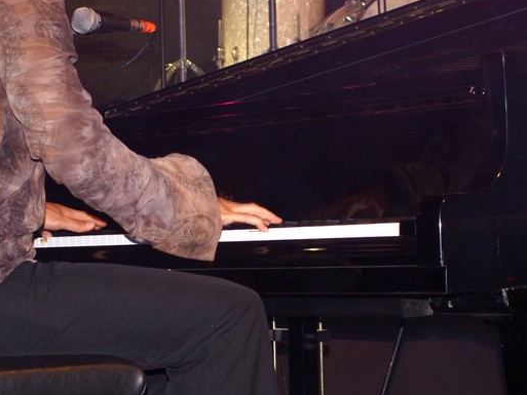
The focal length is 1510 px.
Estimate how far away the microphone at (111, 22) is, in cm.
276.8
